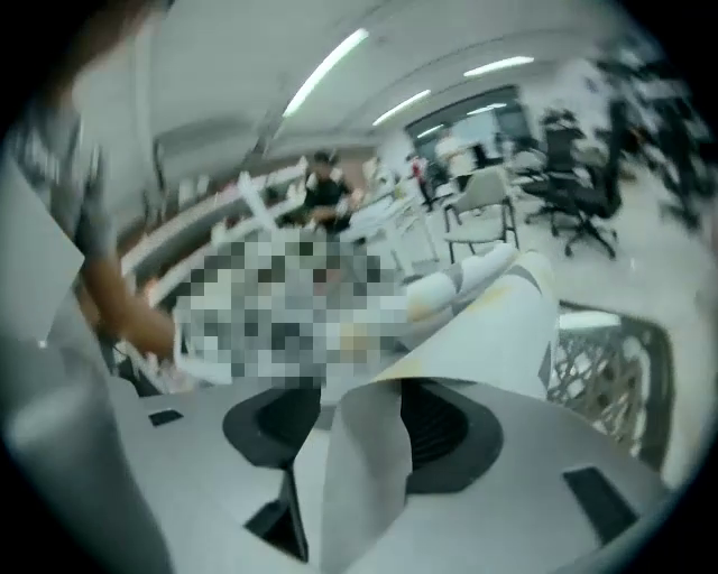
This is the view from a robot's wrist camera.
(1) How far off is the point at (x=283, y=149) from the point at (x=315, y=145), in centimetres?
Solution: approx 84.7 cm
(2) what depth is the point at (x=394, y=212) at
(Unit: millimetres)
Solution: Maybe 1194 mm.
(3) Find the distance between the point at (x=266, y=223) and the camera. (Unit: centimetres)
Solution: It's about 191.7 cm away.
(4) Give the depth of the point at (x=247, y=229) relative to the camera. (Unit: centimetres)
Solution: It's roughly 183.0 cm from the lens.
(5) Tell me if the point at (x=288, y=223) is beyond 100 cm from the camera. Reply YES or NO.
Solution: YES
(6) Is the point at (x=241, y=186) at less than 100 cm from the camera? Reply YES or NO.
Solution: NO
